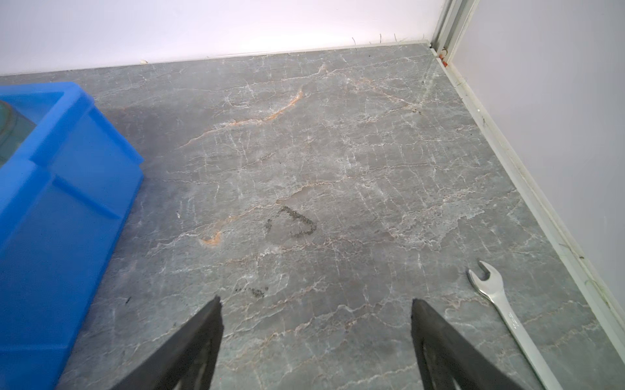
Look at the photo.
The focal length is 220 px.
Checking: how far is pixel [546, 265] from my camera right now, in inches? Looks like 7.4 in.
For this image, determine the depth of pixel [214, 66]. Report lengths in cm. Looks like 36.0 cm.
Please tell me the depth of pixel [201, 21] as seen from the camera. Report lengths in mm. That's 353 mm.
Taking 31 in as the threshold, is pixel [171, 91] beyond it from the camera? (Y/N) N
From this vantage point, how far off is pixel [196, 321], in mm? About 86 mm.
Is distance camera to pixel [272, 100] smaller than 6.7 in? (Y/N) N
